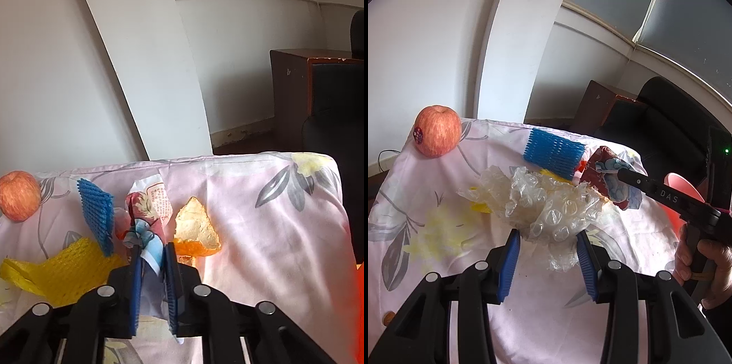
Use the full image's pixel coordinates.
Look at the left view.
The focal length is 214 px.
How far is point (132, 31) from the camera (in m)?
0.54
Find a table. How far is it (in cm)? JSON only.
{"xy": [273, 216], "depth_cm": 18.0}
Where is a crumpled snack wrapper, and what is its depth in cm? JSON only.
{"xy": [147, 209], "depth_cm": 14.3}
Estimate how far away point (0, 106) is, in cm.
69.3
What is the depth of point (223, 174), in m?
0.23
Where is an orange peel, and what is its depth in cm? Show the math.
Pixel: (196, 230)
Opposite edges: (173, 235), (211, 223)
Apparent span = √((211 − 173)² + (235 − 223)²) = 40 px
True span ≈ 3.8 cm
Distance = focal length × true span ÷ apparent span = 214 × 3.8 ÷ 40 = 20.3 cm
